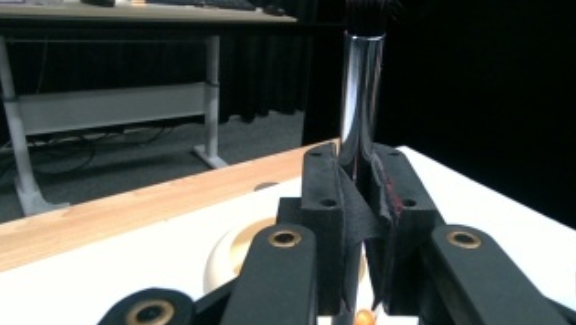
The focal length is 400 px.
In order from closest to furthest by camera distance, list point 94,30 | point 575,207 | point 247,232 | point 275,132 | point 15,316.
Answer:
point 247,232
point 15,316
point 94,30
point 575,207
point 275,132

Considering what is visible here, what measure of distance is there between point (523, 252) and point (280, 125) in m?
2.14

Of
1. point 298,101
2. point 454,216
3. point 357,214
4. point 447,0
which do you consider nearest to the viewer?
point 357,214

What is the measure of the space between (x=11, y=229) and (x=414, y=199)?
17.06 inches

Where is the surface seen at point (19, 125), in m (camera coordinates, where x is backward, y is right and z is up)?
(-1.413, -0.930, 0.131)

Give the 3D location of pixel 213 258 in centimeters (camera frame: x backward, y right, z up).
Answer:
(-22.1, -4.1, -5.3)

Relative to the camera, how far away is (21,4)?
0.98 meters

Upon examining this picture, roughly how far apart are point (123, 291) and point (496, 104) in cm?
117.4

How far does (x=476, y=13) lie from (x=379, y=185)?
1.31m

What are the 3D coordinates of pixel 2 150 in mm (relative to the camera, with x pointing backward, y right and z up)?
(-1736, -1209, 51)

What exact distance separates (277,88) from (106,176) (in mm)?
1150

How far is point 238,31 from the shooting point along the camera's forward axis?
117.3 cm

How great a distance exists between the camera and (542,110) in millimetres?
1057

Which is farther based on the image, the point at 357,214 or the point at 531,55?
the point at 531,55

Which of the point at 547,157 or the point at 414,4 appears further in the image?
the point at 414,4

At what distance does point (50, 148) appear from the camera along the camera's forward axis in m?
1.90

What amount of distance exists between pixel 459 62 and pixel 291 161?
3.022ft

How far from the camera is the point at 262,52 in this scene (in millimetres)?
2279

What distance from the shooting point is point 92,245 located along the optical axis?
0.36m

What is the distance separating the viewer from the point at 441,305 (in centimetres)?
7.2

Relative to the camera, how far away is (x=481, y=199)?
50.1 cm

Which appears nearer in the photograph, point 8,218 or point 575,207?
point 575,207

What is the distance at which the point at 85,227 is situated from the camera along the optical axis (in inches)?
16.08
